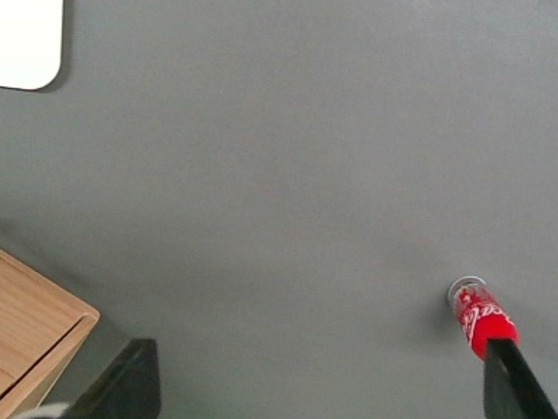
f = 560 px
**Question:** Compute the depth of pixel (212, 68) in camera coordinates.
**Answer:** 61.6 centimeters

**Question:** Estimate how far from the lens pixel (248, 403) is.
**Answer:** 72.0 centimeters

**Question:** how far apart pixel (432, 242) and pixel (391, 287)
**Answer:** 7.3 centimeters

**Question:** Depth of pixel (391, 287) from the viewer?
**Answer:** 66.7 centimeters

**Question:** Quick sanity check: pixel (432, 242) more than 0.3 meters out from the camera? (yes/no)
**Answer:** Yes

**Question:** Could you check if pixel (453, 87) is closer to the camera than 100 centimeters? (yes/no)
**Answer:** Yes

